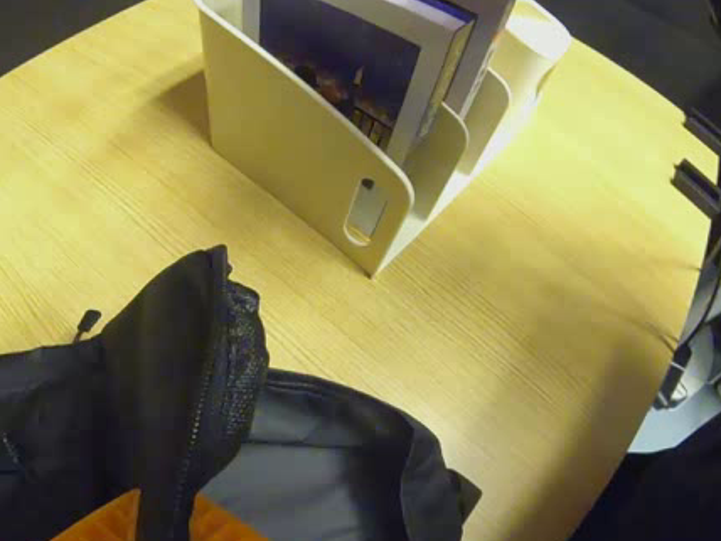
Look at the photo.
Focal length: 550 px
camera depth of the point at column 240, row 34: 35.1 centimeters.
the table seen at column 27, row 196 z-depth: 42.7 centimeters.
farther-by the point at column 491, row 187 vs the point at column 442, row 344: 11.2 centimeters.
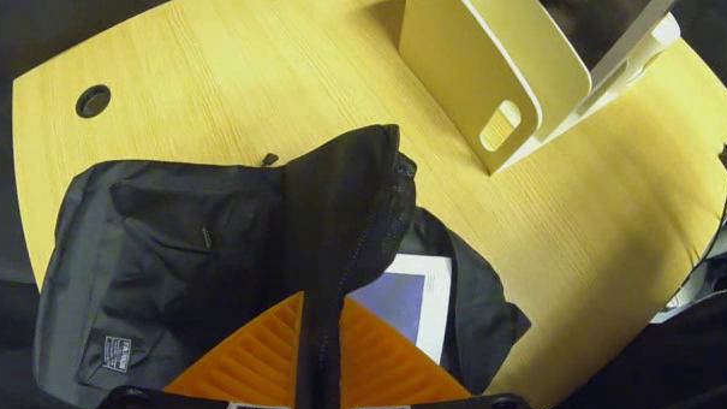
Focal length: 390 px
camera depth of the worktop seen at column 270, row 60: 44.3 centimeters.
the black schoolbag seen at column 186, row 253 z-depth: 30.4 centimeters.
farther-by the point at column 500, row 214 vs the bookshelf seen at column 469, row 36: 8.8 centimeters.
